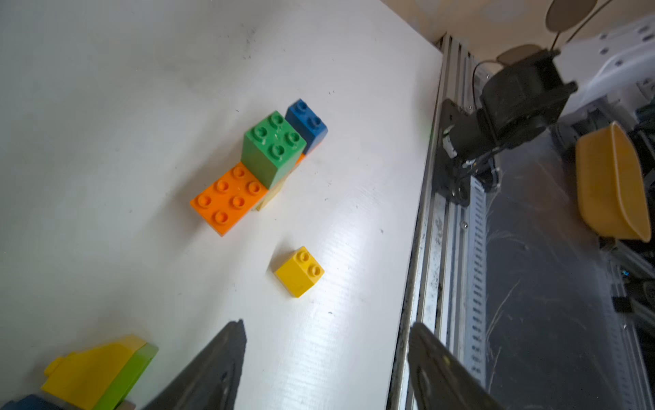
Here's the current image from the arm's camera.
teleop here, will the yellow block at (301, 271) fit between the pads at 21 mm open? No.
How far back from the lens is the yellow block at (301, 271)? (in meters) About 0.208 m.
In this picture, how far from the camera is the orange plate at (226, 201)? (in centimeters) About 17.0 cm.
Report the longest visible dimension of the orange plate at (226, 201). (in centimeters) About 4.7 cm.
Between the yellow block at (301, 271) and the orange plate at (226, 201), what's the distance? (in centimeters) About 8.7 cm.
